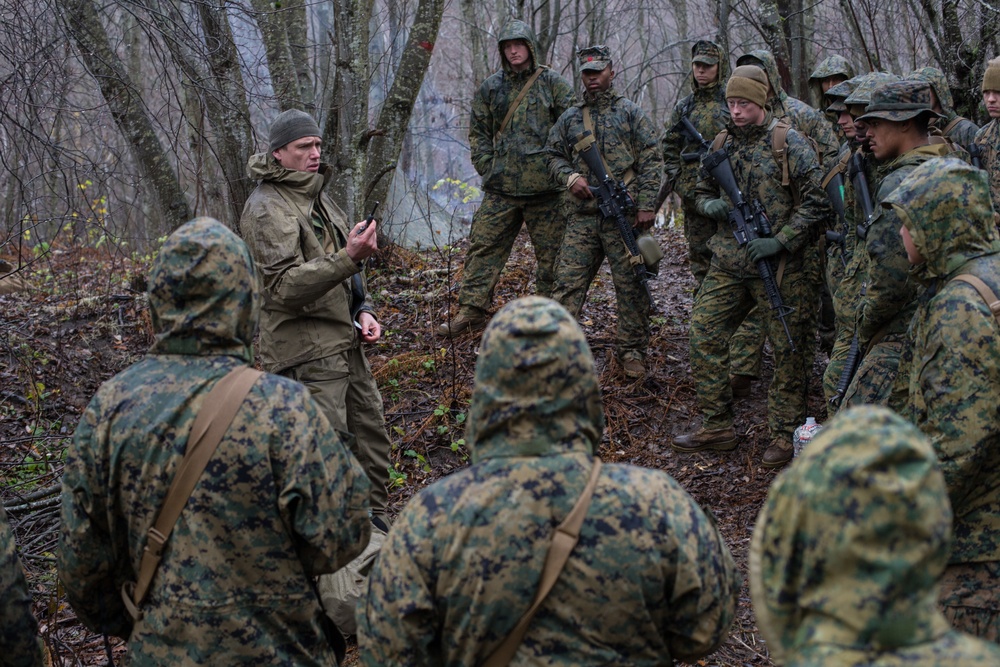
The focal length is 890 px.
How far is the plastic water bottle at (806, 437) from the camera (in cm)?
551.6
